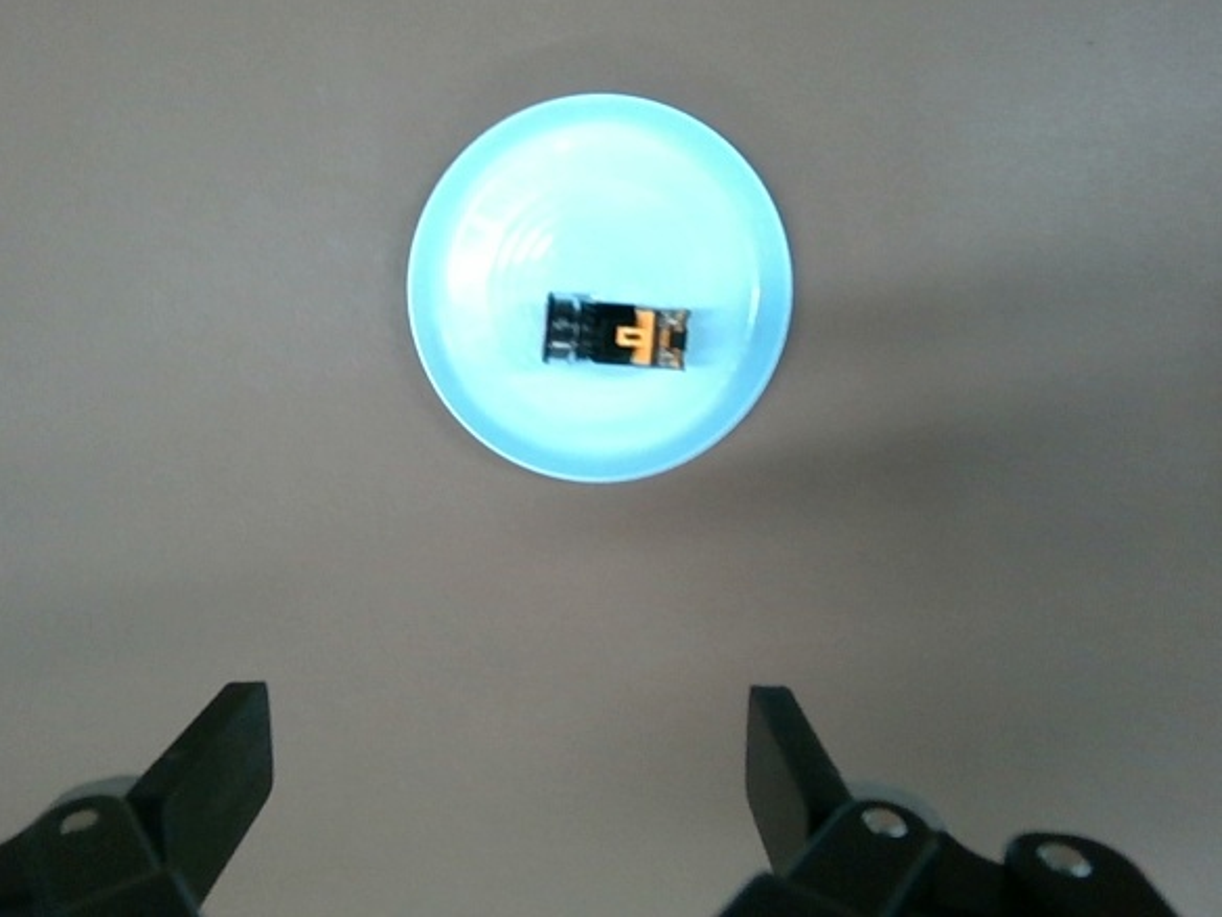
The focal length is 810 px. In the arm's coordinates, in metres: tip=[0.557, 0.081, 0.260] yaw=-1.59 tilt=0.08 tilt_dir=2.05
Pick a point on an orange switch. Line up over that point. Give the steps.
Orange switch: pixel (620, 331)
Where the gripper would land: (572, 484)
Offset right in the picture ≈ 0.025 m
Offset up in the picture ≈ 0.076 m
Picture right, in the arm's axes = (cos(yaw), sin(yaw)) = (cos(-1.59), sin(-1.59)) = (-0.019, -1.000)
Picture up, in the arm's axes = (-sin(yaw), cos(yaw)) = (1.000, -0.019)
Move = offset right × picture right + offset up × picture up = 0.025 × (-0.019, -1.000) + 0.076 × (1.000, -0.019) = (0.076, -0.026) m
Goal = tip + move = (0.557, 0.081) + (0.076, -0.026) = (0.633, 0.055) m
Distance to move = √(0.076² + (-0.026)²) = 0.080 m
Already lined up (within 0.02 m)? 0.080 ≥ 0.02, so no
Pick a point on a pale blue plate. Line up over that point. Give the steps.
Pale blue plate: pixel (492, 266)
Where the gripper would land: (572, 484)
Offset right in the picture ≈ -0.038 m
Offset up in the picture ≈ 0.109 m
Picture right, in the arm's axes = (cos(yaw), sin(yaw)) = (cos(-1.59), sin(-1.59)) = (-0.019, -1.000)
Picture up, in the arm's axes = (-sin(yaw), cos(yaw)) = (1.000, -0.019)
Move = offset right × picture right + offset up × picture up = -0.038 × (-0.019, -1.000) + 0.109 × (1.000, -0.019) = (0.110, 0.036) m
Goal = tip + move = (0.557, 0.081) + (0.110, 0.036) = (0.667, 0.117) m
Distance to move = √(0.110² + 0.036²) = 0.116 m
Already lined up (within 0.02 m)? 0.116 ≥ 0.02, so no
